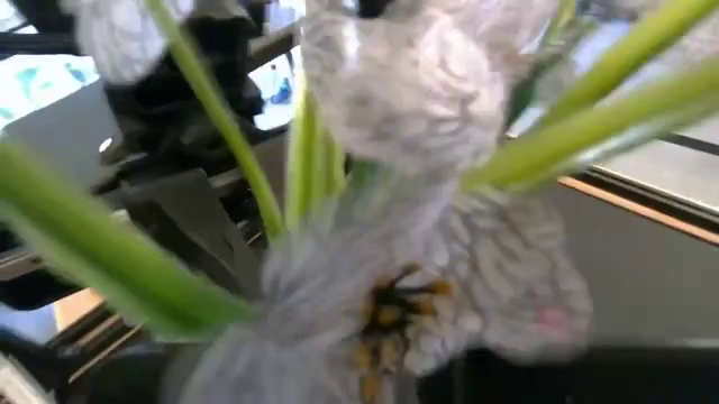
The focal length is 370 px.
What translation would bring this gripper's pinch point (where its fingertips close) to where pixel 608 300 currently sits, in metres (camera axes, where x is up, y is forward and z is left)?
(-0.097, 0.318, -0.275)

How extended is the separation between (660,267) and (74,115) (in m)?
1.271

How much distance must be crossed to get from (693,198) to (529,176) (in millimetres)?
576

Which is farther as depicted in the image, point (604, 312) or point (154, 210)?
point (604, 312)

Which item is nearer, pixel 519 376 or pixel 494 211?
pixel 519 376

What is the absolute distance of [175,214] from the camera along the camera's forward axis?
138 millimetres

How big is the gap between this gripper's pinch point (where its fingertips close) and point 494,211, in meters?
0.043

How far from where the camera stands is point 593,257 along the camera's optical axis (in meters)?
0.468

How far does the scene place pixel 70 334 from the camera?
0.537 meters

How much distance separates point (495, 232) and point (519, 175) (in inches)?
0.66

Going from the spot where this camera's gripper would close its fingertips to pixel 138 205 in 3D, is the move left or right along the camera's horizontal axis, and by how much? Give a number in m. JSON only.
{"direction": "left", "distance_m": 0.097}

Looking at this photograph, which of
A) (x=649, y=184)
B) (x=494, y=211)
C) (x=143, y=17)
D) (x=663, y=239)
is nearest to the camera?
(x=494, y=211)

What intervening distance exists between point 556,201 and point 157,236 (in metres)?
0.543

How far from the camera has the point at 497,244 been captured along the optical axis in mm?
70

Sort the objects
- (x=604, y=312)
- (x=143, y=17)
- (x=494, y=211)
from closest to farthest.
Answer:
(x=494, y=211) < (x=143, y=17) < (x=604, y=312)

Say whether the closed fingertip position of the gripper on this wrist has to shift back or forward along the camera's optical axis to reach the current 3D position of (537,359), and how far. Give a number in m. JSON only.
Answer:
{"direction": "back", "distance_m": 0.071}

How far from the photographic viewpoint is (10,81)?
3.698 ft

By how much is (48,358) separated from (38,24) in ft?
1.778

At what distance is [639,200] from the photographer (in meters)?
0.502

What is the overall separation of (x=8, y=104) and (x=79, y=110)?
1.313ft

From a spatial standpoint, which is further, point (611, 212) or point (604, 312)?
point (611, 212)

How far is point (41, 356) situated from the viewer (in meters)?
0.483

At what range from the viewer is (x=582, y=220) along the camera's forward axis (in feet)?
1.674

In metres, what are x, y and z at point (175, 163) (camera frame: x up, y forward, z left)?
(0.017, 0.158, 0.084)

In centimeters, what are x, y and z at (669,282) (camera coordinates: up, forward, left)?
(-9.4, 42.6, -35.7)

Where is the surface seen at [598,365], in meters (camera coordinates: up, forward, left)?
(-0.016, 0.035, -0.022)

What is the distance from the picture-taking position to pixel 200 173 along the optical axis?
0.156 meters
